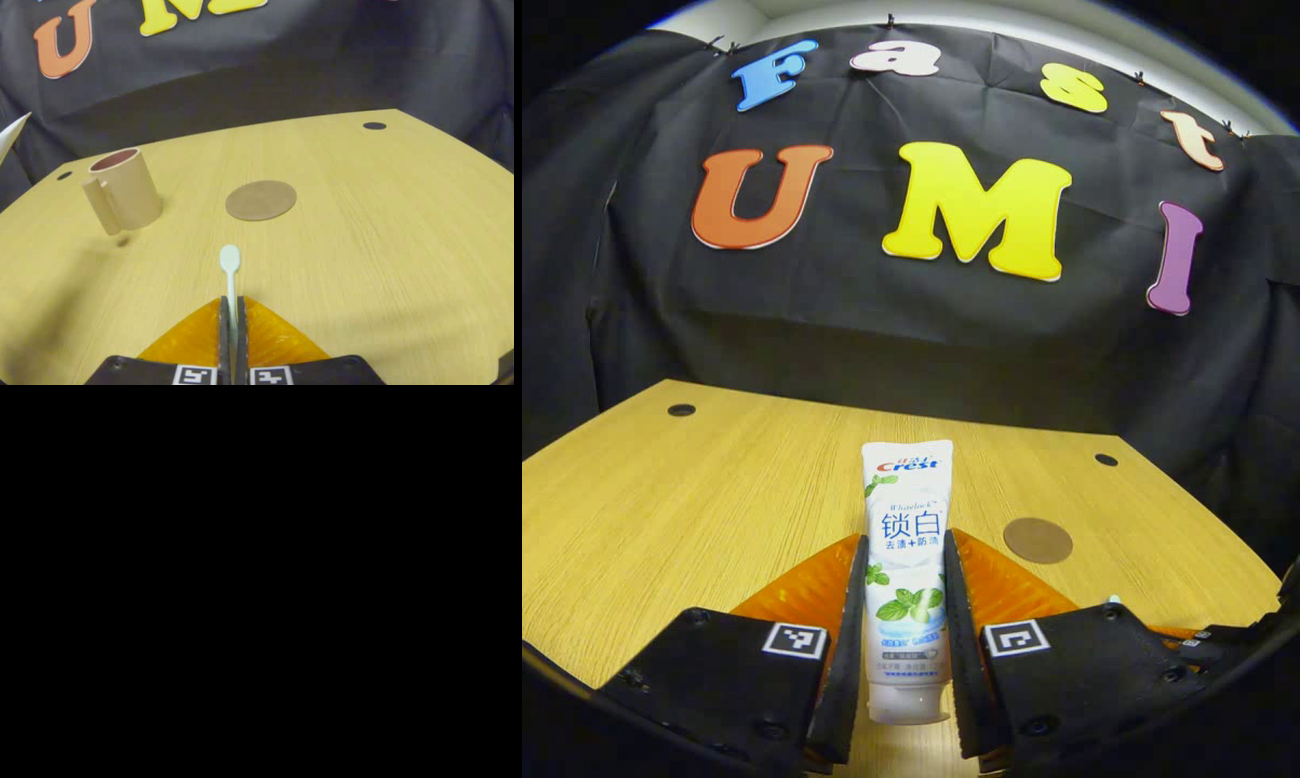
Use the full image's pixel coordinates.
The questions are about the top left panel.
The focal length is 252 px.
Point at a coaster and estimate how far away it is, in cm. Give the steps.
Position in the image: (259, 199)
Opposite edges: (225, 203), (296, 197)
Size in pixels = sqrt((296 - 225)^2 + (203 - 197)^2) = 71 px
Actual size ≈ 8.8 cm
Depth = focal length * actual size / size in pixels = 252 * 8.8 / 71 = 31.2 cm
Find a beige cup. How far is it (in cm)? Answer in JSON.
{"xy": [123, 190], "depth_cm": 28.1}
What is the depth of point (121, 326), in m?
0.167
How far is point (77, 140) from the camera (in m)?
0.744
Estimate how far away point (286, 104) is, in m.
0.599
